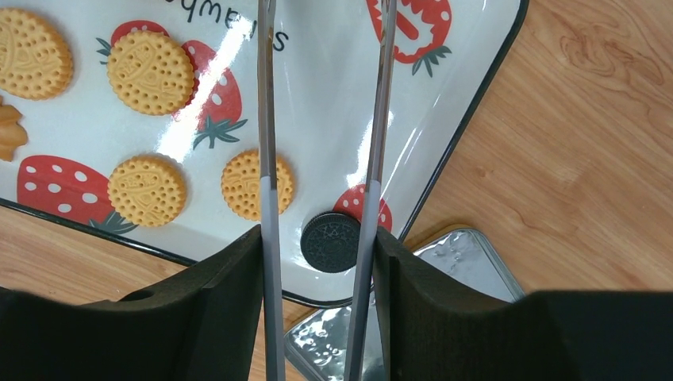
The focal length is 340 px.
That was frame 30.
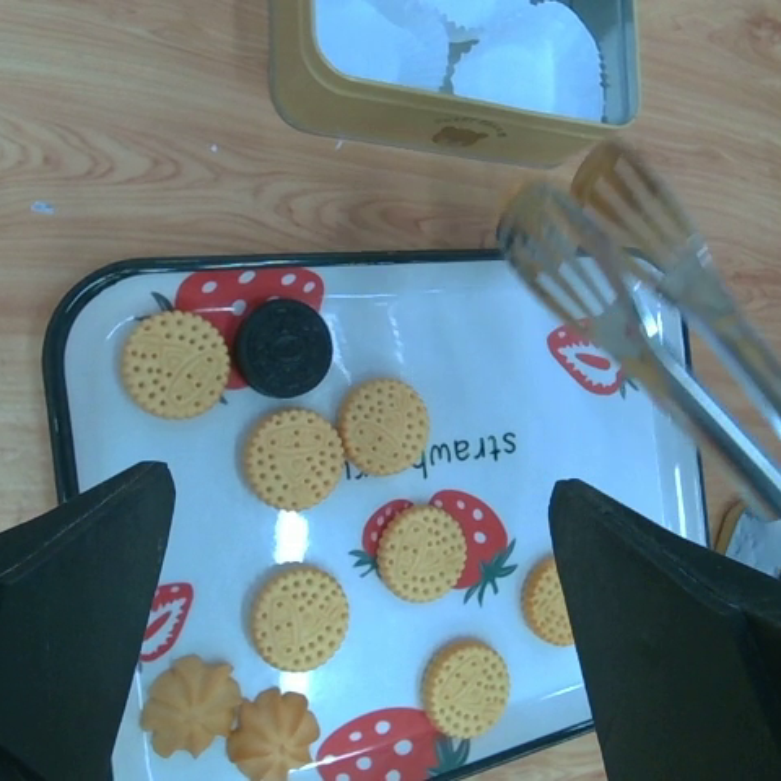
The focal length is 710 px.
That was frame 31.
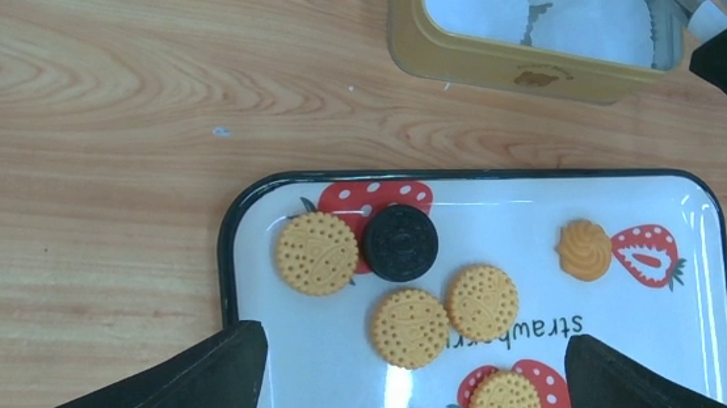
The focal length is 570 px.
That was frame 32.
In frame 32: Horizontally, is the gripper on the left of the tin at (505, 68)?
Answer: Yes
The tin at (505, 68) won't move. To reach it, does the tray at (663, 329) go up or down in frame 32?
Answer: Up
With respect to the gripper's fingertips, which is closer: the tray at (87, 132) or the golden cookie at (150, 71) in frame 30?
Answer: The golden cookie
